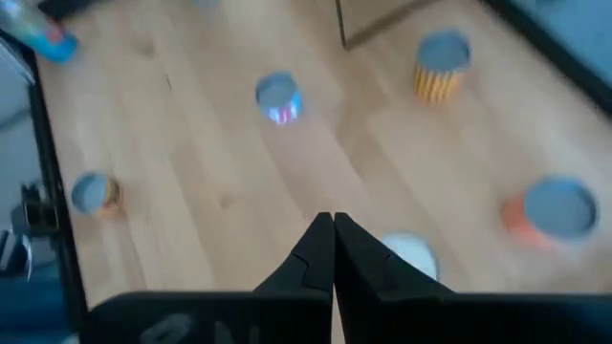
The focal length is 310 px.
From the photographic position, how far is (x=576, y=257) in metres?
0.330

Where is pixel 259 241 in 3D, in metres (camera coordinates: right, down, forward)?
(-0.060, 0.095, 0.412)

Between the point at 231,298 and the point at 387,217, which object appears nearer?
the point at 231,298

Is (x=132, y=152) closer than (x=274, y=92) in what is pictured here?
No

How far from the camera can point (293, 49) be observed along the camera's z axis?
494 millimetres

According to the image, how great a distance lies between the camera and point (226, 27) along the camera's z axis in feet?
1.766

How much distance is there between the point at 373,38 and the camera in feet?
1.535

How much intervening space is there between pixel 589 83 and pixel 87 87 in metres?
0.782

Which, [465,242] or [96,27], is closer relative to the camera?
[465,242]

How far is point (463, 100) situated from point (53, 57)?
73.0 cm

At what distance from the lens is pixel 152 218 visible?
1.497 ft

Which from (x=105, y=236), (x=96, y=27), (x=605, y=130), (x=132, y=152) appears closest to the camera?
(x=605, y=130)

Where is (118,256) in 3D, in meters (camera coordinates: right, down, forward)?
(-0.275, 0.127, 0.450)

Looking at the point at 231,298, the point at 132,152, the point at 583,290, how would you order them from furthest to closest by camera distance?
the point at 132,152, the point at 583,290, the point at 231,298

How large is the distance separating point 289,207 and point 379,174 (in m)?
0.127

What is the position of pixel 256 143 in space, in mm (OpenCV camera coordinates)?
(-71, -39, 456)

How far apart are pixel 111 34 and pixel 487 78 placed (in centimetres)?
66.5

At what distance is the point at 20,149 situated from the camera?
1.879 feet

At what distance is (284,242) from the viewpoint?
0.404 metres

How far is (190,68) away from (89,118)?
20.6 cm

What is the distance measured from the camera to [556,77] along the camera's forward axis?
391 mm

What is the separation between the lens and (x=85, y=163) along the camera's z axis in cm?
51.4

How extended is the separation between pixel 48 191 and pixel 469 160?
63.6cm
